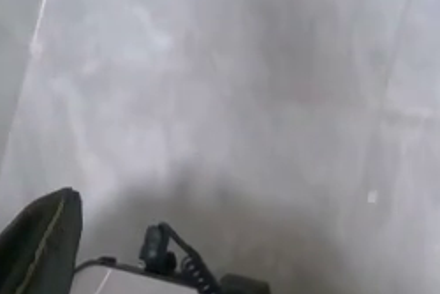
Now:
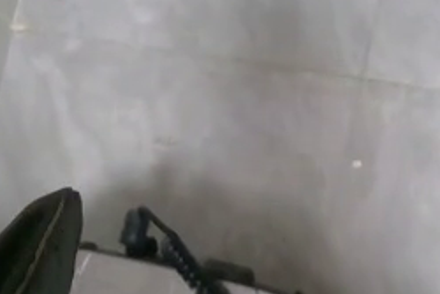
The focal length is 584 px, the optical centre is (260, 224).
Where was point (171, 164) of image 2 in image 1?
[188, 187]
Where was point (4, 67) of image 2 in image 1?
[22, 87]
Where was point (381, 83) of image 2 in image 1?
[399, 115]
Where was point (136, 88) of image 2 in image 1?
[153, 112]
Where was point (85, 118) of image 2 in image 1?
[102, 140]
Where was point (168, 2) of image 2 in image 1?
[186, 26]
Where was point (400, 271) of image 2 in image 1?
out of view
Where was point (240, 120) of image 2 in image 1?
[256, 147]
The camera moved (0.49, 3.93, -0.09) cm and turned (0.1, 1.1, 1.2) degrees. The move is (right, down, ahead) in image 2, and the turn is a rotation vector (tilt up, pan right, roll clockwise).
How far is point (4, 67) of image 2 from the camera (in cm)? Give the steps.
Same point in image 1: (22, 87)
Lens distortion: small
Without the rotation = (22, 87) rotated by (-0.1, -1.1, -1.2) degrees = (6, 92)
Shift in y = 92 - 67 = 25 px
Pixels from centre = 92 - 224 = -132 px
Depth = (focal length * move down - pixels from centre * move ahead) / shift = (584 * 3.93 - (-132) * (-0.09)) / 25 = (2295.12 - 11.88) / 25 = 2283.24 / 25 = 91.3 cm
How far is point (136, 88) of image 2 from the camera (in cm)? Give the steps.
Same point in image 1: (153, 112)
Lens distortion: small
Without the rotation = (153, 112) rotated by (-0.1, -1.1, -1.2) degrees = (139, 115)
Shift in y = 115 - 88 = 27 px
Pixels from centre = 115 - 224 = -109 px
Depth = (focal length * move down - pixels from centre * move ahead) / shift = (584 * 3.93 - (-109) * (-0.09)) / 27 = (2295.12 - 9.81) / 27 = 2285.31 / 27 = 84.6 cm
